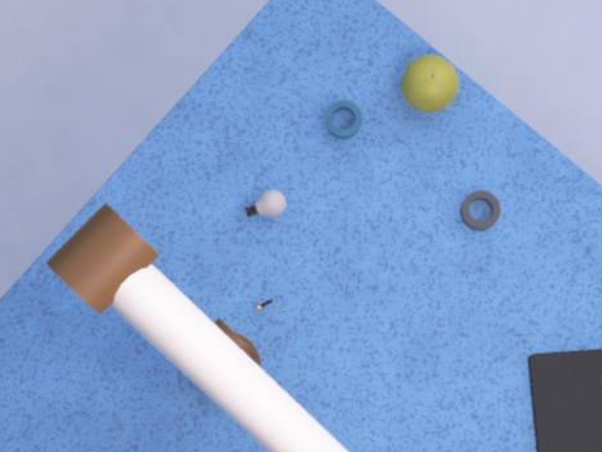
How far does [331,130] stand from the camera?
1596mm

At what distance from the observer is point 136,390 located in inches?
61.48

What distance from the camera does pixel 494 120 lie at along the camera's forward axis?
1616 mm

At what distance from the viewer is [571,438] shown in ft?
5.032

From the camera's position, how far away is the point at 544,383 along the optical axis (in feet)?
5.071

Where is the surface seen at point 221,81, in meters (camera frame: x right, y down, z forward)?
(-0.109, -0.197, 1.629)

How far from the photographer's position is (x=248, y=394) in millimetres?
1054

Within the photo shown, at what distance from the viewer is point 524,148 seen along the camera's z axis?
160.9cm

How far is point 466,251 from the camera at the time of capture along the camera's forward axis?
1587 millimetres

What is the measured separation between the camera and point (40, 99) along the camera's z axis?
2.432 meters
